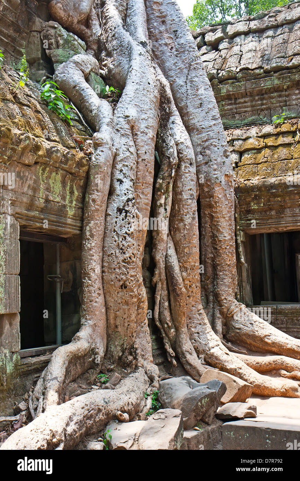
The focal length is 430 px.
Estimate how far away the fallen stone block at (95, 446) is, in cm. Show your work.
Edge pixels: (87, 446), (105, 446)
Actual size ≈ 10.7 cm
Apparent size = 105 − 87 = 18 px
Depth = focal length × actual size ÷ apparent size = 430 × 10.7 ÷ 18 = 255.6 cm
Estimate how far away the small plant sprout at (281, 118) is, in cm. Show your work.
Edge pixels: (272, 120), (288, 115)
Actual size ≈ 25.1 cm
Apparent size = √((288 − 272)² + (120 − 115)²) = 17 px
Depth = focal length × actual size ÷ apparent size = 430 × 25.1 ÷ 17 = 634.9 cm
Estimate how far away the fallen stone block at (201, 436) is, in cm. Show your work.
Edge pixels: (183, 434), (222, 434)
Actual size ≈ 26.8 cm
Apparent size = 222 − 183 = 39 px
Depth = focal length × actual size ÷ apparent size = 430 × 26.8 ÷ 39 = 295.5 cm
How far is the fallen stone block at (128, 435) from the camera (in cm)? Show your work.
Edge pixels: (106, 429), (142, 429)
Actual size ≈ 21.7 cm
Apparent size = 142 − 106 = 36 px
Depth = focal length × actual size ÷ apparent size = 430 × 21.7 ÷ 36 = 259.2 cm
